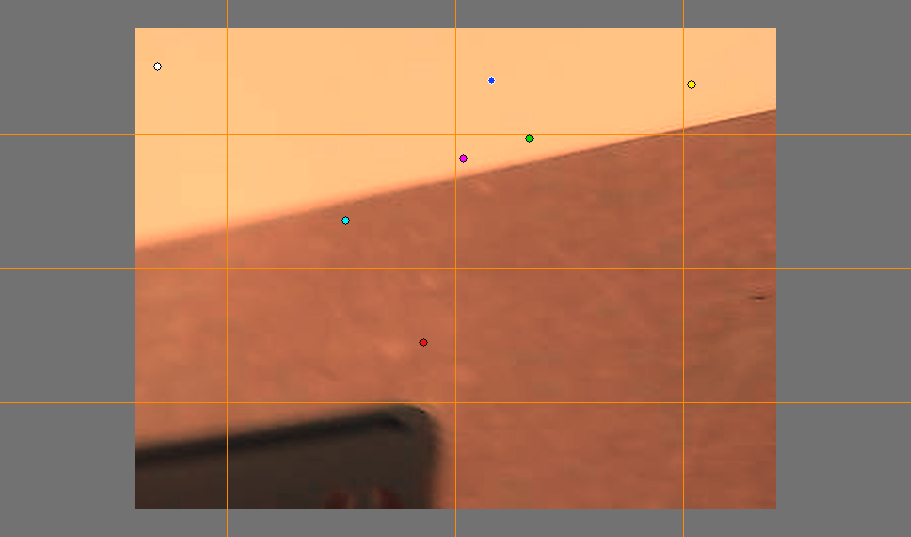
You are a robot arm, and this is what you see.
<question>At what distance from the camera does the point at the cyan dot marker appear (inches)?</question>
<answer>That's 27.6 in.</answer>
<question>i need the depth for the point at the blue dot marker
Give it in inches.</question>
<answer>Roughly 28.3 in.</answer>
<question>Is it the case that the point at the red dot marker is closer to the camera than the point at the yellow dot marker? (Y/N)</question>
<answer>Y.</answer>
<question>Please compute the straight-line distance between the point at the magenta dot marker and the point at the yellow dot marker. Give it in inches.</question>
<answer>They're about 7.1 in apart.</answer>
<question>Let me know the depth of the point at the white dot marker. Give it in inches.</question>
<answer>Looks like 28.1 in.</answer>
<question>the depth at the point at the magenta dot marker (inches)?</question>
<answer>29.3 in.</answer>
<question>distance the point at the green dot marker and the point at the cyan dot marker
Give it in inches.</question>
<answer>Around 6.4 in.</answer>
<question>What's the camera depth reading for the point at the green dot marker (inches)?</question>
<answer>Approximately 29.1 in.</answer>
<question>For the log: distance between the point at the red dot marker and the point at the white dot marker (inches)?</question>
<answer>That's roughly 14.6 in.</answer>
